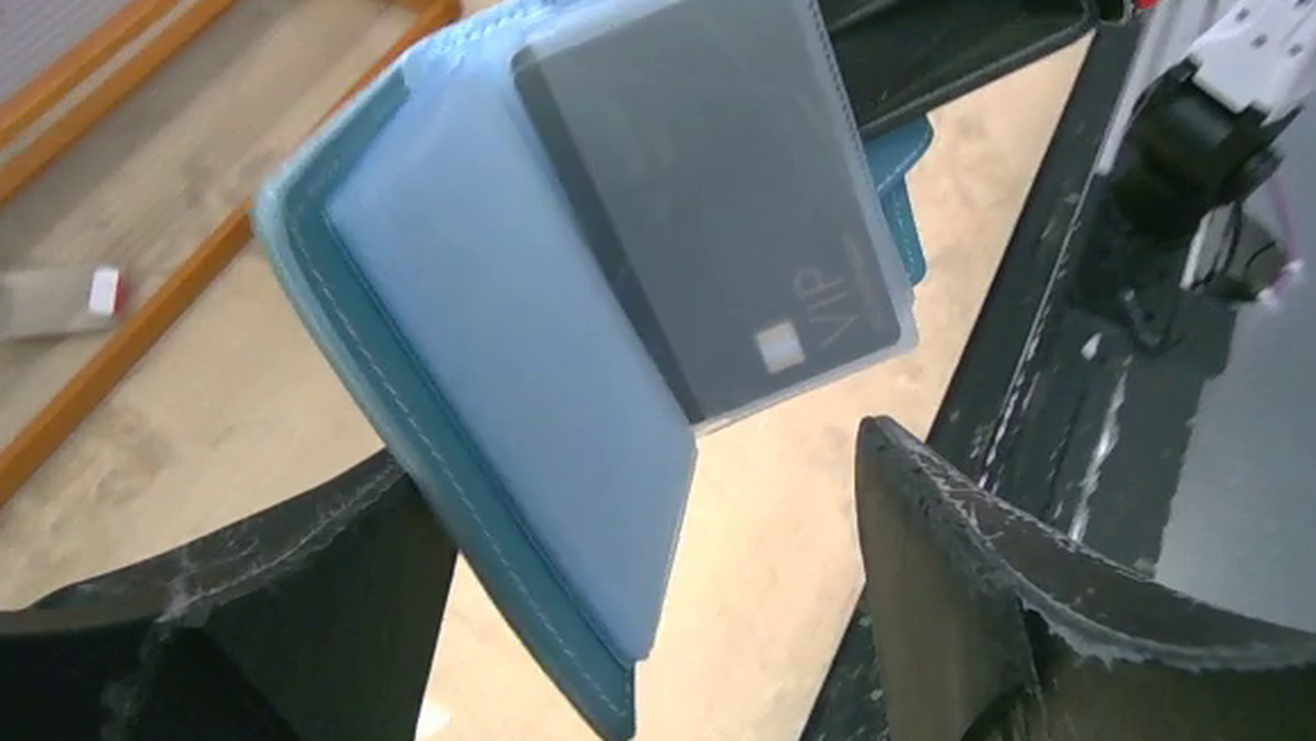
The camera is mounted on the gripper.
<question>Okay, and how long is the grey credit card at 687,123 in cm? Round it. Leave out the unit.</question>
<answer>8</answer>
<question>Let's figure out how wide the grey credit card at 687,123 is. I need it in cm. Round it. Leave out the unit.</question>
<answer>5</answer>
